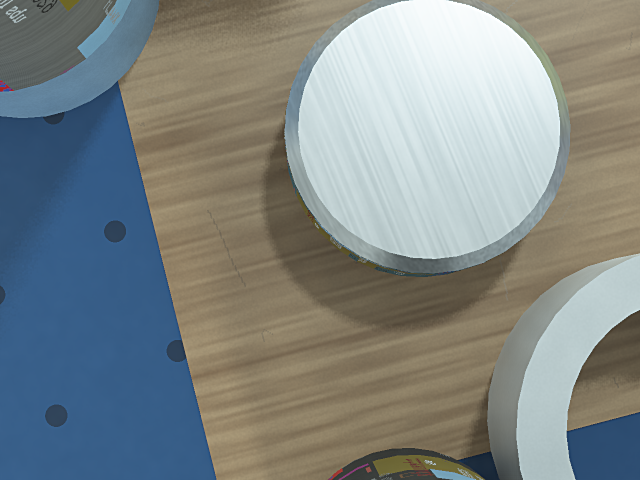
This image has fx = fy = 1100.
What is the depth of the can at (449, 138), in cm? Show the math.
True span ≈ 8.4 cm
Endpoints: (285, 138), (569, 138)
Span in pixels = 569 − 285 = 284 px
Distance = focal length × true span / span in pixels = 1100 × 8.4 / 284 = 32.5 cm
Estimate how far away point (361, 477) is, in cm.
30.6
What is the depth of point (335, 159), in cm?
32.2
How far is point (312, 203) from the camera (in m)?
0.324
